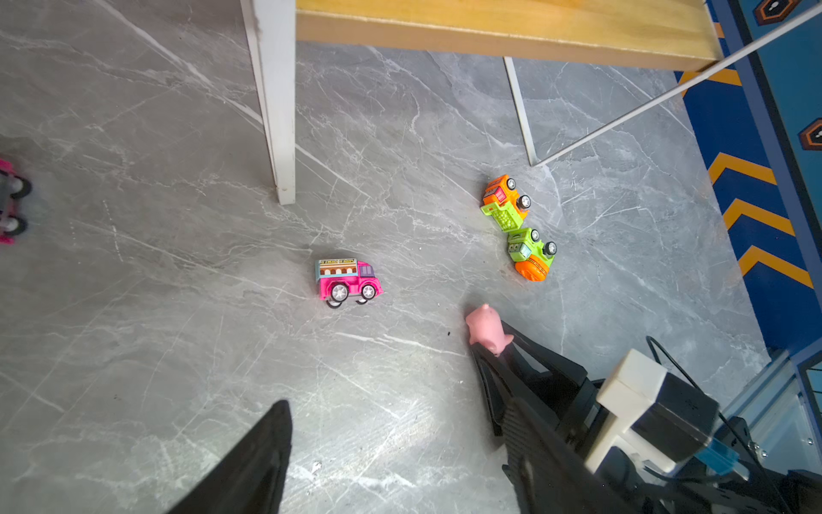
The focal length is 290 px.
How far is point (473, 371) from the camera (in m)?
0.28
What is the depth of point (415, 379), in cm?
25.3
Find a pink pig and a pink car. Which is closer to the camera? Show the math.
Pink pig: at (483, 322), depth ≈ 25.9 cm
Pink car: at (346, 277), depth ≈ 22.0 cm
Compare the depths: 22.0 < 25.9
Answer: pink car
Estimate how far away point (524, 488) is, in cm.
8.3
